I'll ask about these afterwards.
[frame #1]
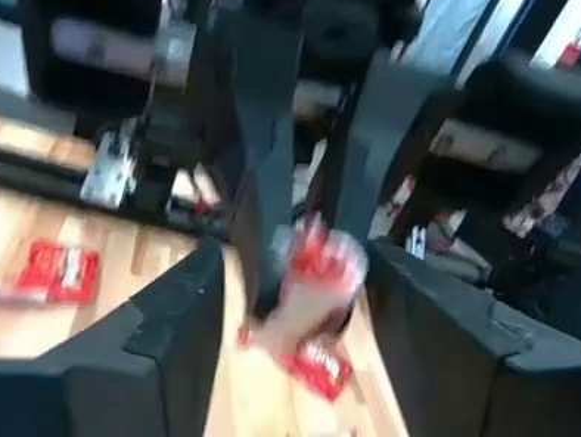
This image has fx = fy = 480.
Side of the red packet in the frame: left.
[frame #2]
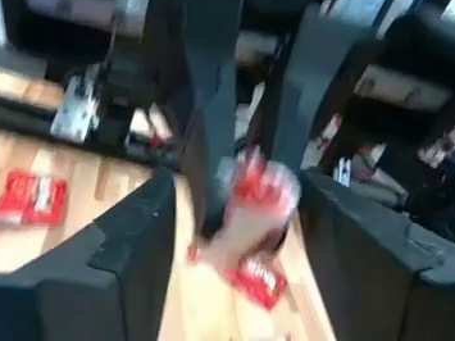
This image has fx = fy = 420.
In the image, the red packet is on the left.
